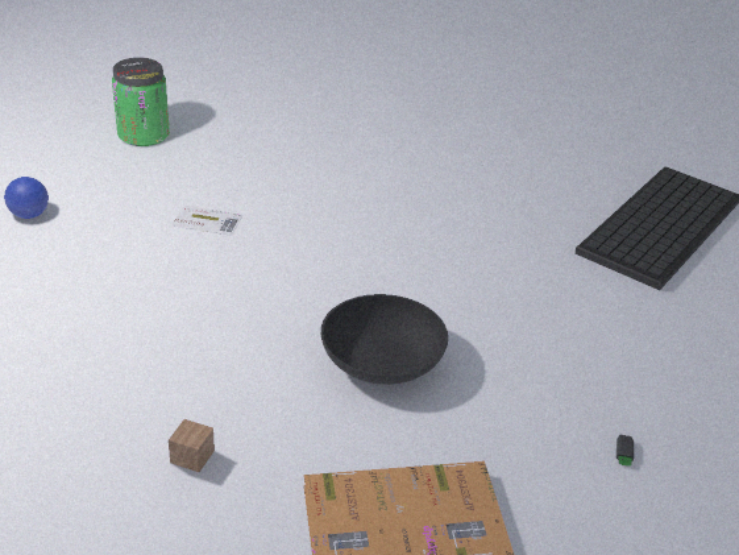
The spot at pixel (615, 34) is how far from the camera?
2.1 m.

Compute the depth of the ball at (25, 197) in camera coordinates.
1.4 m.

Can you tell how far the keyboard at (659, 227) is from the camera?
1.5 m.

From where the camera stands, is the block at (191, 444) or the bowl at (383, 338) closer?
The block.

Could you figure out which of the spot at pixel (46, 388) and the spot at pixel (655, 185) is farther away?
The spot at pixel (655, 185).

